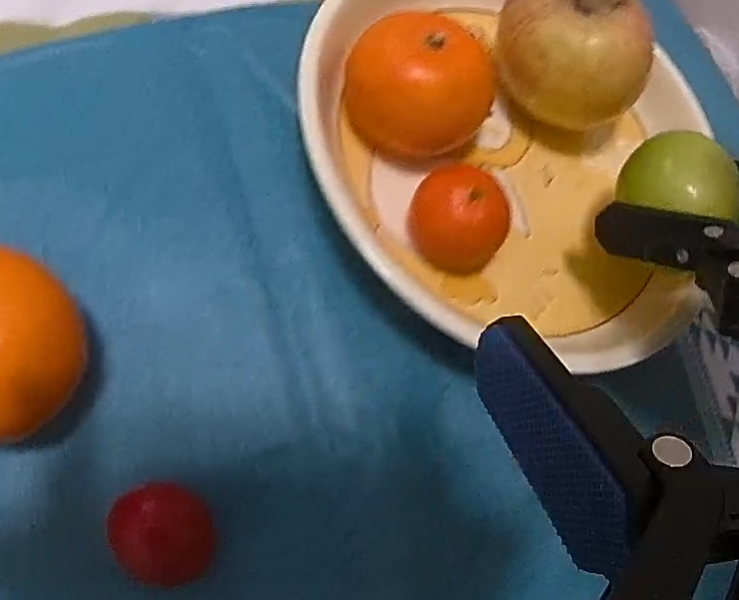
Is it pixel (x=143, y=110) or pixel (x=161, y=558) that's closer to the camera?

pixel (x=161, y=558)

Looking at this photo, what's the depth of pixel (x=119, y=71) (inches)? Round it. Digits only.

9

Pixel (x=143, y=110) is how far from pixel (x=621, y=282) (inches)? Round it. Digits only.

8

